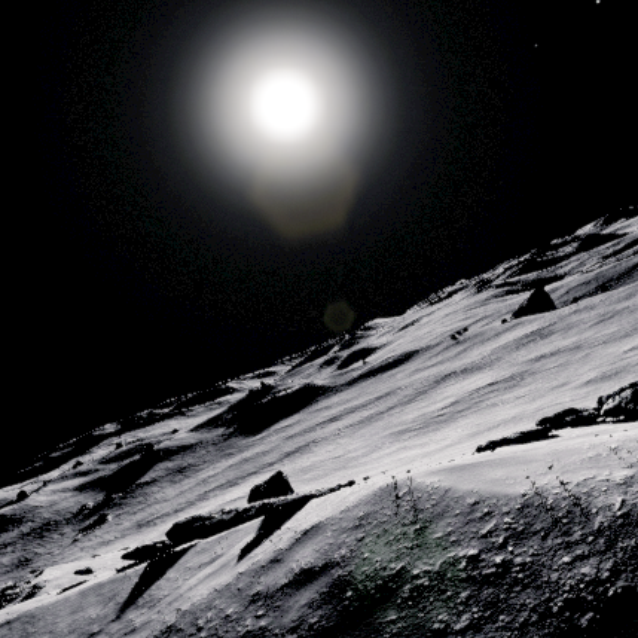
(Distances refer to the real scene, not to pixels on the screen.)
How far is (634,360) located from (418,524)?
140 feet

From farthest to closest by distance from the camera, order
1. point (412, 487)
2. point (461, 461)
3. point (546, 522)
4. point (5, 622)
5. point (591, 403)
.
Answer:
point (591, 403) → point (5, 622) → point (461, 461) → point (412, 487) → point (546, 522)

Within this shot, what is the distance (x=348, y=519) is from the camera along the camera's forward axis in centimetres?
570

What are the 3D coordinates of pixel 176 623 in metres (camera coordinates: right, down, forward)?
(-1.84, 3.95, 5.85)

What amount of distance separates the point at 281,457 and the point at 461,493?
7027 centimetres

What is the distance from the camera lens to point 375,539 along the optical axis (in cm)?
494

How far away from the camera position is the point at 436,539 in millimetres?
4327

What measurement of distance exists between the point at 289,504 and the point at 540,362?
182 feet

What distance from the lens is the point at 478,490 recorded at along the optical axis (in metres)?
4.70

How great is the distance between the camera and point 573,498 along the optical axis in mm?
3772

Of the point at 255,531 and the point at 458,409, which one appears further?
the point at 458,409

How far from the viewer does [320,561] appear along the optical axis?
203 inches

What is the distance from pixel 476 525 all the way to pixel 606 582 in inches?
55.1

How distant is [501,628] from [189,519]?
9.18m

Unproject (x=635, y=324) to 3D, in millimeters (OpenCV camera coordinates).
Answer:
(37320, 886, 53703)

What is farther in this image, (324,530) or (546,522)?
(324,530)

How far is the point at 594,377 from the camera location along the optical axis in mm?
38711

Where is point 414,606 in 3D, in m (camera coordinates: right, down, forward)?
(0.79, 2.40, 3.66)

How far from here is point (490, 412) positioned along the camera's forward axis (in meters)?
41.2

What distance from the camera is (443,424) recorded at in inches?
1745

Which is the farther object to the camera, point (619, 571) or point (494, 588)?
point (494, 588)

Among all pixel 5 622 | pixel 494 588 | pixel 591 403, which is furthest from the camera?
pixel 591 403

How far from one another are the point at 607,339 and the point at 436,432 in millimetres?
25841
